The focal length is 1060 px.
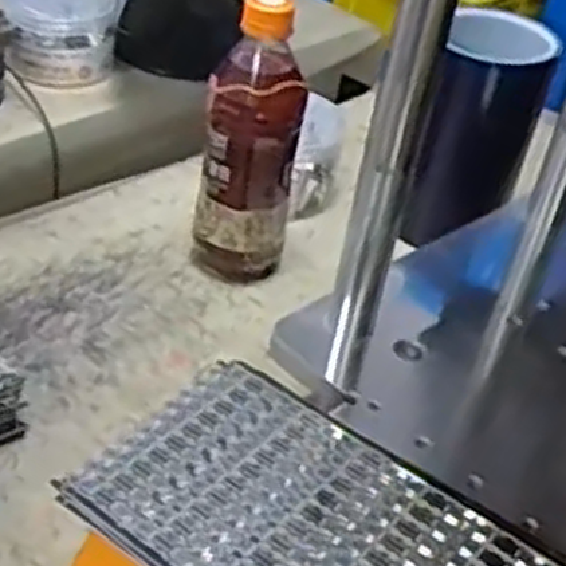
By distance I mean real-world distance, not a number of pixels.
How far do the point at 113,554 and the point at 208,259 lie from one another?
1.101 ft

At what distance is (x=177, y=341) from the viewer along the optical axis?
2.238 ft

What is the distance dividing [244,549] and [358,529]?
0.162 feet

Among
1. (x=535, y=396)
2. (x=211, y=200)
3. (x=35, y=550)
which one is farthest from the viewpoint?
(x=535, y=396)

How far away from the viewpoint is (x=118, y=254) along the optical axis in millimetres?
749

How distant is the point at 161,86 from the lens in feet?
3.388

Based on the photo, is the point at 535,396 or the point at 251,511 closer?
the point at 251,511

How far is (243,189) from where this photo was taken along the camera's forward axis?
0.698 meters

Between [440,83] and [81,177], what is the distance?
13.03 inches

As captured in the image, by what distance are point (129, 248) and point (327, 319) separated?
0.749 feet

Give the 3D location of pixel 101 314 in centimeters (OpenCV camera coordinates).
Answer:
(-12.0, 2.1, 69.2)

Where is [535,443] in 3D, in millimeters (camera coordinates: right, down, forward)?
(199, 128, 871)

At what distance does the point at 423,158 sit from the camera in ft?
2.565

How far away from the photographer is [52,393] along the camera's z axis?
62.5 centimetres

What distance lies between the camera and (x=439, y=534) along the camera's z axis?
445mm

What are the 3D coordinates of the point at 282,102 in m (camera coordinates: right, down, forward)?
(-0.001, -0.112, 0.670)

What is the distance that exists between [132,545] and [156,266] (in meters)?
0.352

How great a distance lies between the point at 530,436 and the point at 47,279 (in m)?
0.406

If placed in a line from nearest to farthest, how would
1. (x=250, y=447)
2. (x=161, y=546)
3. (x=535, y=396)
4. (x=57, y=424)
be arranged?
(x=161, y=546) → (x=250, y=447) → (x=57, y=424) → (x=535, y=396)

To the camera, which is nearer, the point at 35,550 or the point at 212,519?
the point at 212,519

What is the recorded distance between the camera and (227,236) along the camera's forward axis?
2.350ft

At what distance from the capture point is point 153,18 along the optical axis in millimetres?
936

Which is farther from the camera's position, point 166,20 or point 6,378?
point 166,20
